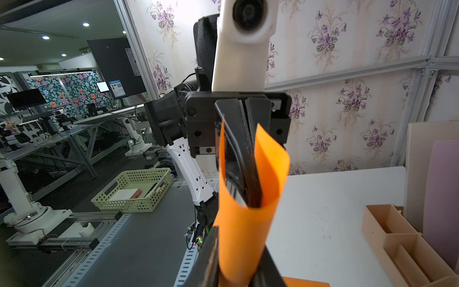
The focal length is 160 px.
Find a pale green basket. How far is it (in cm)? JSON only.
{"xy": [141, 178], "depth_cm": 88.7}
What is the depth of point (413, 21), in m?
0.531
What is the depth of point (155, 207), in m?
0.728
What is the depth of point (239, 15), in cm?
10.6
